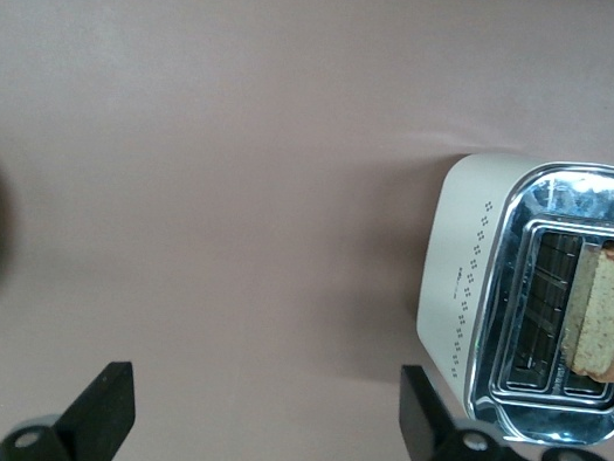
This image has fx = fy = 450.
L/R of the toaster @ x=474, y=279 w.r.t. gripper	Right.
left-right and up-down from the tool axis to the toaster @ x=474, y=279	Right: 16.6 cm, down: 2.8 cm.
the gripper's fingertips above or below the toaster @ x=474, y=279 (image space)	Below.
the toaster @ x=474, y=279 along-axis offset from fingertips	23.3 cm.
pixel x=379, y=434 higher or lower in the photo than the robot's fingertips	Lower.
